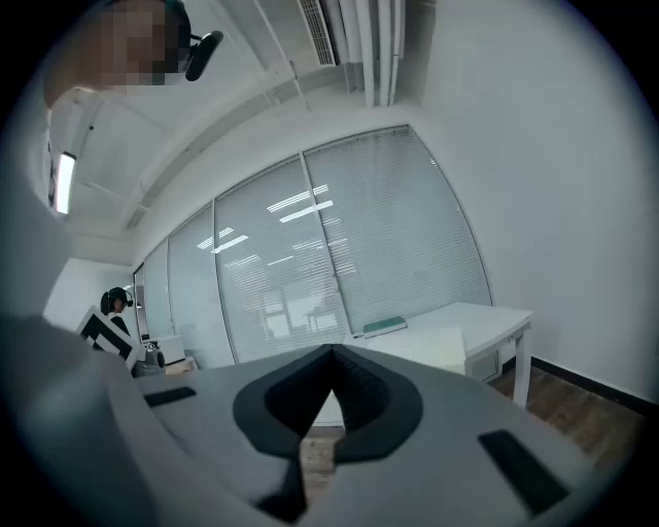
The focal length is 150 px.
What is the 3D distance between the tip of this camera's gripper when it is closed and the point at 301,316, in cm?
109.2

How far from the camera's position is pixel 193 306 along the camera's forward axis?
4.619ft

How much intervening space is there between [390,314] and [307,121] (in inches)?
81.95

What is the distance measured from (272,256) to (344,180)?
86.1 cm

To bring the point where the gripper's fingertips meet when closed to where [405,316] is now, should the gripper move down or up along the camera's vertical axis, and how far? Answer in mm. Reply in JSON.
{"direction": "down", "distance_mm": 297}

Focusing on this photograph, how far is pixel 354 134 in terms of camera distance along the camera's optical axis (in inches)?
47.45

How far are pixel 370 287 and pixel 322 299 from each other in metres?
0.344

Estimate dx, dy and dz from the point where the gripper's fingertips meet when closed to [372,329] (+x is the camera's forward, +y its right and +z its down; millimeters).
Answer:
(761, 251, 331)

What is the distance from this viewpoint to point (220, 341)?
49.91 inches

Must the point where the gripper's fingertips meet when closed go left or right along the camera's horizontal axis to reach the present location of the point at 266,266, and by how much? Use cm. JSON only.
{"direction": "left", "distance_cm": 52.7}

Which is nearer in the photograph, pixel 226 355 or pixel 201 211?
pixel 226 355

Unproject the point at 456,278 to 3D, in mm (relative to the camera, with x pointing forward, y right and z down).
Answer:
(920, 880, 95)

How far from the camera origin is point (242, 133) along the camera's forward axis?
1595 mm

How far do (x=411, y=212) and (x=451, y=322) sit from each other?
0.785 m

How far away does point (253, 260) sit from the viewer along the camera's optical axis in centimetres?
127.1

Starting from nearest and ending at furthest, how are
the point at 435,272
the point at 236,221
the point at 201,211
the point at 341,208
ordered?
the point at 435,272 → the point at 341,208 → the point at 236,221 → the point at 201,211

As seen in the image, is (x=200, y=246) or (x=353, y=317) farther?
(x=200, y=246)

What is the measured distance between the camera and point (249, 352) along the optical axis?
119.1 cm

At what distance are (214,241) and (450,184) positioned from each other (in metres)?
2.237

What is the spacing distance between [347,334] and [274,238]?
93.9 cm

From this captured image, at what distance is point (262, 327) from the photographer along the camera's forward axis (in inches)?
46.71

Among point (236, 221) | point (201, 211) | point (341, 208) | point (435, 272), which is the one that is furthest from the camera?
point (201, 211)

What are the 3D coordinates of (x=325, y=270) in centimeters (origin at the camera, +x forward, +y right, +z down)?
(112.1, -3.6, 3.8)

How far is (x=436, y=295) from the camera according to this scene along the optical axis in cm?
94.2

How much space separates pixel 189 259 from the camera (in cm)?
149.6

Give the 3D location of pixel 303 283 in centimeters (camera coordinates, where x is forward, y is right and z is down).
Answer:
(114.8, -20.6, 14.0)

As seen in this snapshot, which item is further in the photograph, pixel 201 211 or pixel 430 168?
pixel 201 211
